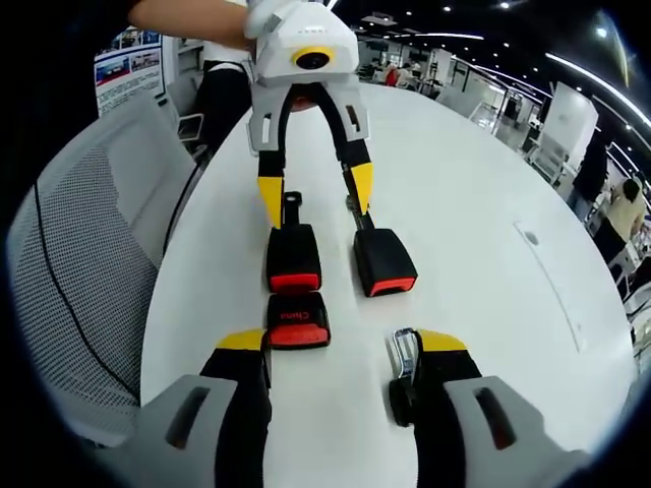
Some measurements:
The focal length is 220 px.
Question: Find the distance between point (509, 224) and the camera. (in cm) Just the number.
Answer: 32.9

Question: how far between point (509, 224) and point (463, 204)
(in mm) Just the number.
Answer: 124

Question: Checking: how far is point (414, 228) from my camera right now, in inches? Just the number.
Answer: 11.2

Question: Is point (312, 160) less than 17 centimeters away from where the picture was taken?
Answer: no

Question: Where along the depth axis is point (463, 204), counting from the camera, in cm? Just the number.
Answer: 33.5

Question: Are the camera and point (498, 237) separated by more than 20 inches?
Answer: no

